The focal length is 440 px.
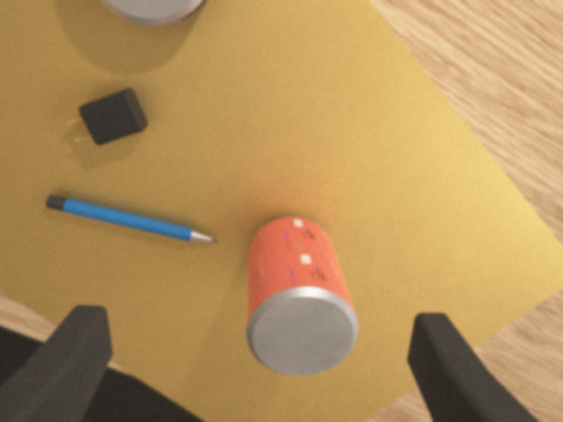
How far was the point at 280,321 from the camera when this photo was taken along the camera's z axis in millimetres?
278

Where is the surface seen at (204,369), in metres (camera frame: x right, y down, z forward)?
(-0.077, 0.159, 0.435)

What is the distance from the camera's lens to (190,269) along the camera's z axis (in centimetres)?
38.5

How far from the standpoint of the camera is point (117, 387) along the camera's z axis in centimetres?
146.5

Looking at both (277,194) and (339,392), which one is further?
(339,392)

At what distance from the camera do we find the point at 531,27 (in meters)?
0.319

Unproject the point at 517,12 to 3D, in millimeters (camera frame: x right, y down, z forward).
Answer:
(169, -142, 314)

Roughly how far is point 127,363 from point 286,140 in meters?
0.272

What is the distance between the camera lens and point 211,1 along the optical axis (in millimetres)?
297

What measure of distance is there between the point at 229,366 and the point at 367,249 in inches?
7.22

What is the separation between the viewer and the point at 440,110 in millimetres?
339

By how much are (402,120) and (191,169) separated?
17.0cm

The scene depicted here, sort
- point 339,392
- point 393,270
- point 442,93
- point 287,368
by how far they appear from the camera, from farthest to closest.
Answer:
1. point 339,392
2. point 393,270
3. point 442,93
4. point 287,368

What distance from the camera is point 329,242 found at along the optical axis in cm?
35.7

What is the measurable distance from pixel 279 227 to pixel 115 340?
20.2cm

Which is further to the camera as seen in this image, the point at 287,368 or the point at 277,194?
the point at 277,194

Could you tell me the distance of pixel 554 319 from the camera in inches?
17.16
